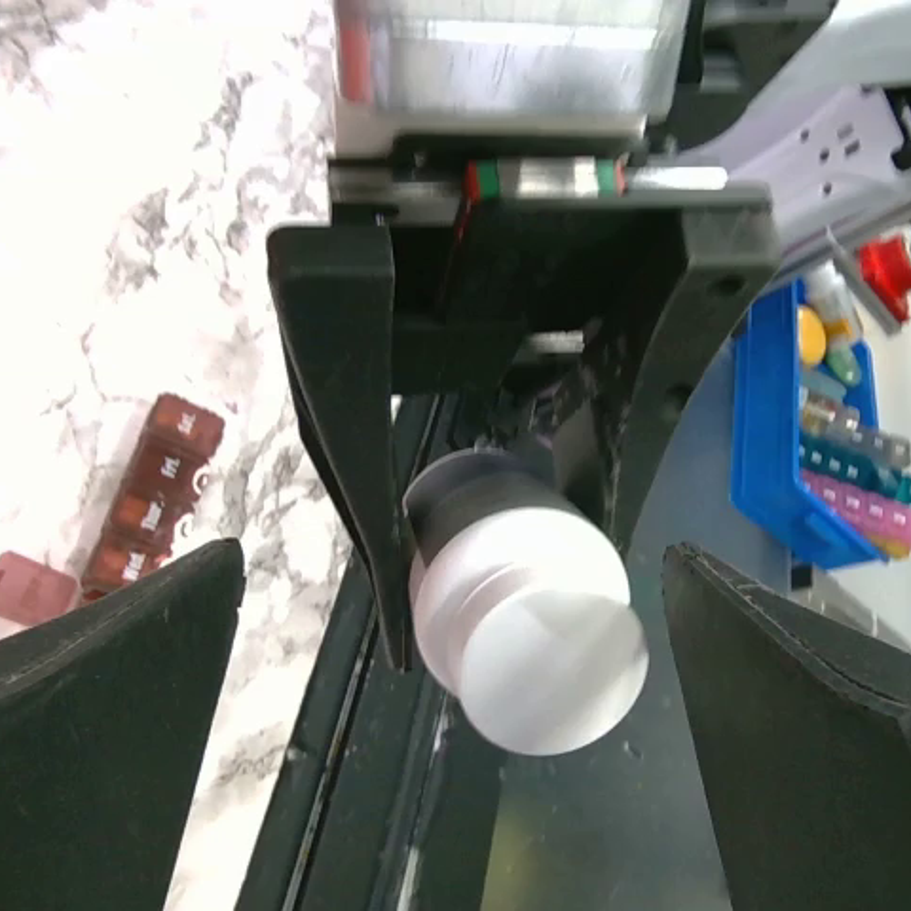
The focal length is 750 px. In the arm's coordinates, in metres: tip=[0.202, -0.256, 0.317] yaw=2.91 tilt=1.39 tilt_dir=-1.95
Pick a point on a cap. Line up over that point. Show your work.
Cap: at (536, 648)
Where the gripper would land: (72, 717)
Offset right in the image ≈ 0.015 m
Offset up in the image ≈ -0.017 m, ignoring height (the point only appears above the landing spot because of the viewpoint)
Image right, in the arm's axes = (cos(yaw), sin(yaw)) = (cos(2.91), sin(2.91)) = (-0.973, 0.230)
Image up, in the arm's axes = (-sin(yaw), cos(yaw)) = (-0.230, -0.973)
Move = offset right × image right + offset up × image up = 0.015 × (-0.973, 0.230) + (-0.017) × (-0.230, -0.973) = (-0.011, 0.020) m
Goal = tip + move = (0.202, -0.256) + (-0.011, 0.020) = (0.191, -0.236) m
Distance to move = √((-0.011)² + 0.020²) = 0.023 m
Lined up already (within 0.02 m)? 0.023 ≥ 0.02, so no
